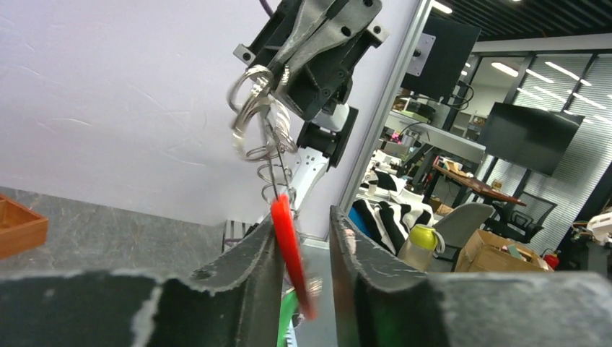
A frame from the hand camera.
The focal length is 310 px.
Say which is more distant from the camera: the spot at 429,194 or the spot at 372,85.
spot at 429,194
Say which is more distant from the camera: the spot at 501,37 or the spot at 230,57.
spot at 501,37
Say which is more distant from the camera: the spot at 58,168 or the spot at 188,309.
spot at 58,168
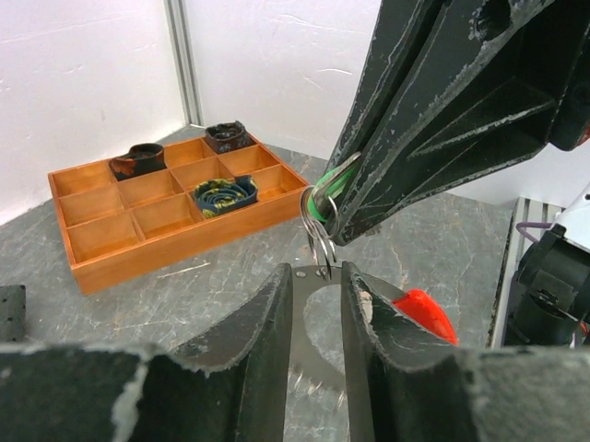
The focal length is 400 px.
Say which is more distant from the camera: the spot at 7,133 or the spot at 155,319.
spot at 7,133
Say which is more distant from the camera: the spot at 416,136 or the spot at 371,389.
spot at 416,136
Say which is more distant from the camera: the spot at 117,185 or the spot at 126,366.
spot at 117,185
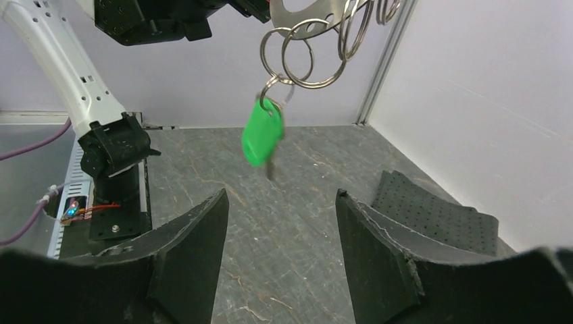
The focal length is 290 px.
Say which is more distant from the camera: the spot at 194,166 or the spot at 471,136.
spot at 471,136
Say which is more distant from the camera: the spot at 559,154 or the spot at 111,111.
spot at 559,154
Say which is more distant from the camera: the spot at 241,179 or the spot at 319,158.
spot at 319,158
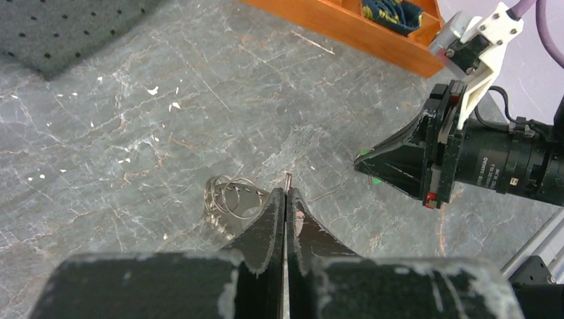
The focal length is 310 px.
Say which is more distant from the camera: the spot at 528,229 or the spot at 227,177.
spot at 528,229
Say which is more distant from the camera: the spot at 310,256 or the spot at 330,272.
spot at 310,256
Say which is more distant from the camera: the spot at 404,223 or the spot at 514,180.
spot at 404,223
